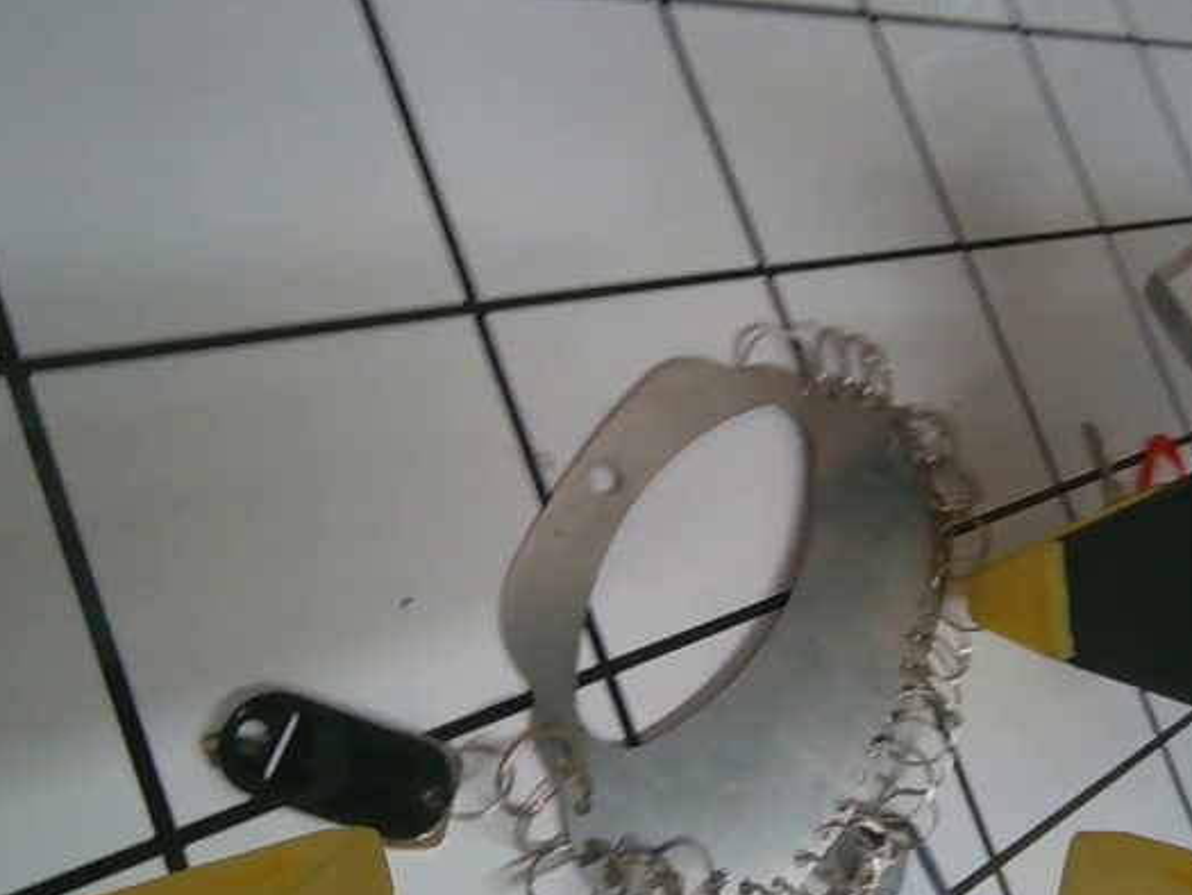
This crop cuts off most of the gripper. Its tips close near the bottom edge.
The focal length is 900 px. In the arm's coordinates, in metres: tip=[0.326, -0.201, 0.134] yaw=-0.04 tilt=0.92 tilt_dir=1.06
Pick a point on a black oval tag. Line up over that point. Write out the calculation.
Black oval tag: pixel (330, 764)
Where the gripper would land: (428, 857)
Offset right in the picture ≈ -0.024 m
Offset up in the picture ≈ 0.018 m
Picture right, in the arm's axes = (cos(yaw), sin(yaw)) = (cos(-0.04), sin(-0.04)) = (0.999, -0.040)
Picture up, in the arm's axes = (-sin(yaw), cos(yaw)) = (0.040, 0.999)
Move = offset right × picture right + offset up × picture up = -0.024 × (0.999, -0.040) + 0.018 × (0.040, 0.999) = (-0.023, 0.019) m
Goal = tip + move = (0.326, -0.201) + (-0.023, 0.019) = (0.303, -0.182) m
Distance to move = √((-0.023)² + 0.019²) = 0.030 m
Lined up before moving (within 0.02 m)? 0.030 ≥ 0.02, so no
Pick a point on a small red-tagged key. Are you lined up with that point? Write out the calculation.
Small red-tagged key: pixel (1154, 462)
Where the gripper would land: (428, 857)
Offset right in the picture ≈ 0.275 m
Offset up in the picture ≈ 0.153 m
Picture right, in the arm's axes = (cos(yaw), sin(yaw)) = (cos(-0.04), sin(-0.04)) = (0.999, -0.040)
Picture up, in the arm's axes = (-sin(yaw), cos(yaw)) = (0.040, 0.999)
Move = offset right × picture right + offset up × picture up = 0.275 × (0.999, -0.040) + 0.153 × (0.040, 0.999) = (0.281, 0.142) m
Goal = tip + move = (0.326, -0.201) + (0.281, 0.142) = (0.607, -0.059) m
Distance to move = √(0.281² + 0.142²) = 0.315 m
Lined up (within 0.02 m)? 0.315 ≥ 0.02, so no
